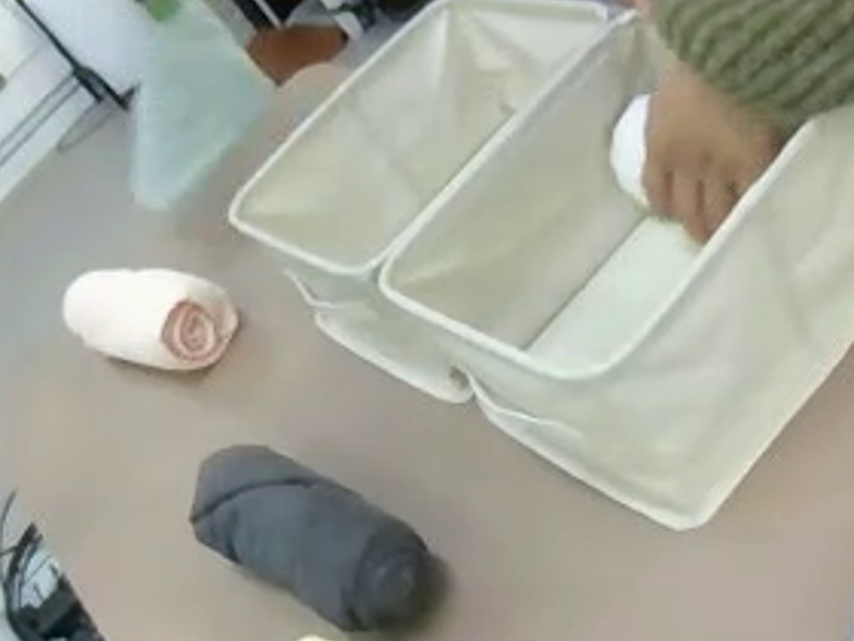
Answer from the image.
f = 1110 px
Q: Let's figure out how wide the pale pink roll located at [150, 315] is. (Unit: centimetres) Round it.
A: 9 cm
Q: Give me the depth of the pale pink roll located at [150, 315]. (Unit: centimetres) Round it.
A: 97 cm
